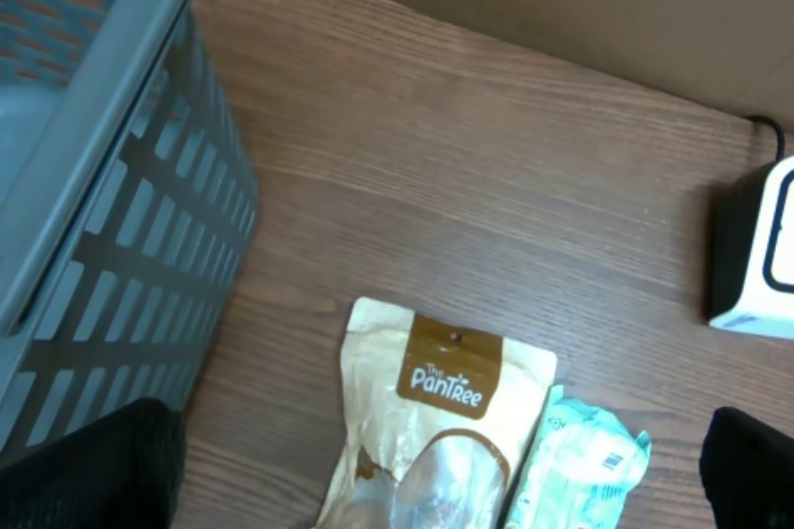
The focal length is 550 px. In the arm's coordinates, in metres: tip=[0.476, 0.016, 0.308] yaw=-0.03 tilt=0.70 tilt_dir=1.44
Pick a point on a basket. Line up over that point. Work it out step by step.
Basket: pixel (81, 188)
Spot straight below the gripper: (400, 388)
Error right in the picture: about -0.086 m
Error up in the picture: about 0.053 m
Picture right, in the arm's axes = (cos(yaw), sin(yaw)) = (cos(-0.03), sin(-0.03)) = (1.000, -0.030)
Picture up, in the arm's axes = (-sin(yaw), cos(yaw)) = (0.030, 1.000)
Move = error right * picture right + error up * picture up = -0.086 * (1.000, -0.030) + 0.053 * (0.030, 1.000) = (-0.084, 0.056) m
New position = tip + move = (0.476, 0.016) + (-0.084, 0.056) = (0.392, 0.072) m
Length of the move = sqrt((-0.084)^2 + 0.056^2) = 0.101 m
Lined up before the move (within 0.02 m)? 0.101 >= 0.02, so no
